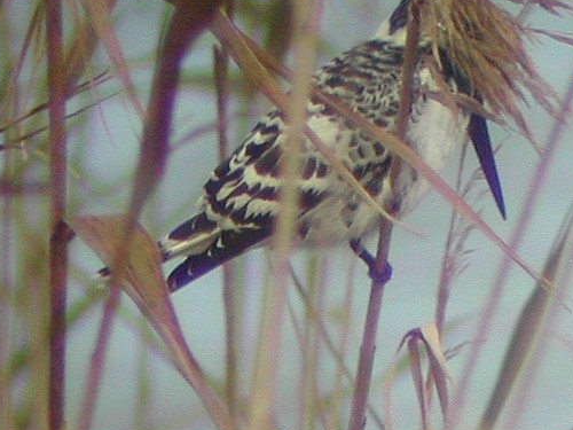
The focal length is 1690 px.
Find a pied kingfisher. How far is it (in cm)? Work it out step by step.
Location: (361, 154)
Edge pixels: (163, 260), (463, 76)
Size in the image = √((463 − 163)² + (260 − 76)²) = 352 px
True size ≈ 17.4 cm
Distance from the camera = focal length × true size / size in the image = 1690 × 17.4 / 352 = 83.5 cm
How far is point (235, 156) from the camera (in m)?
0.835
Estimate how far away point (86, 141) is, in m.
0.867
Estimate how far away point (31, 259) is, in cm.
82.1
